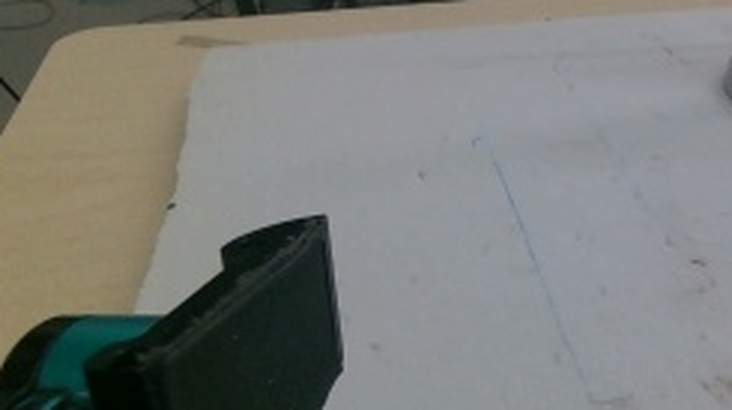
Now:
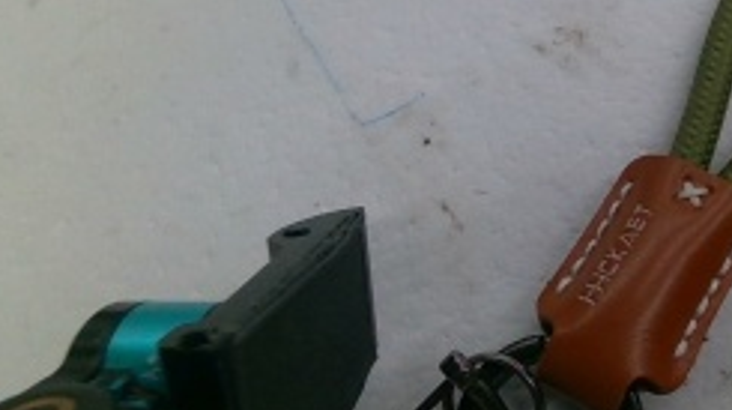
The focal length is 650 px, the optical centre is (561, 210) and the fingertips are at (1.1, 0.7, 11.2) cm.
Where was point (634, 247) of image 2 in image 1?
out of view
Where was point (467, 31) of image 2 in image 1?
[663, 364]
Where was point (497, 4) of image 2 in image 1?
[682, 353]
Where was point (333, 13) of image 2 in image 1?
[584, 332]
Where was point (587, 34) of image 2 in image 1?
out of view
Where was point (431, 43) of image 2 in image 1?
[641, 365]
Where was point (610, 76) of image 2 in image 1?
out of view
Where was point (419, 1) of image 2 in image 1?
[636, 338]
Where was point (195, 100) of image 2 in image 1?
[497, 361]
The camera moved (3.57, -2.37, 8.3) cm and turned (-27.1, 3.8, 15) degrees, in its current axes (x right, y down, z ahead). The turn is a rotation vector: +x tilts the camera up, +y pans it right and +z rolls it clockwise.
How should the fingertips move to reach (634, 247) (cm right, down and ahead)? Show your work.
Same point in image 1: out of view, so can't triangulate
Depth by eye ≈ 9.5 cm
Right of the camera = (x - centre x) * depth / focal length = (634 - 561) * 9.5 / 650 = 1.1 cm
Down from the camera = (y - centre y) * depth / focal length = (247 - 210) * 9.5 / 650 = 0.5 cm
Offset = (right, down, depth) - fingertips = (1.1, 0.5, 9.5) - (1.1, 0.7, 11.2) = (0.0, -0.2, -1.7) cm
Between the fingers? yes
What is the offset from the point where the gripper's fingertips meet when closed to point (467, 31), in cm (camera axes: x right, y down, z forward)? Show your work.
Same point in image 1: (663, 364)
Lens distortion: small
With the camera's turn undone = (663, 364) rotated by (27.1, -3.8, -15) degrees = (615, 28)
Shift in x = 615 - 467 = 148 px
Pixels from centre = 615 - 561 = 54 px
Depth = (focal length * move right - pixels from centre * move ahead) / shift = (650 * 3.57 - 54 * 8.3) / 148 = (2320.5 - 448.2) / 148 = 1872.3 / 148 = 12.7 cm
Right of the camera = (x - centre x) * depth / focal length = (467 - 561) * 12.7 / 650 = -1.8 cm
Down from the camera = (y - centre y) * depth / focal length = (31 - 210) * 12.7 / 650 = -3.5 cm
Offset = (right, down, depth) - fingertips = (-1.8, -3.5, 12.7) - (1.1, 0.7, 11.2) = (-2.9, -4.2, 1.5) cm
Between the fingers? no
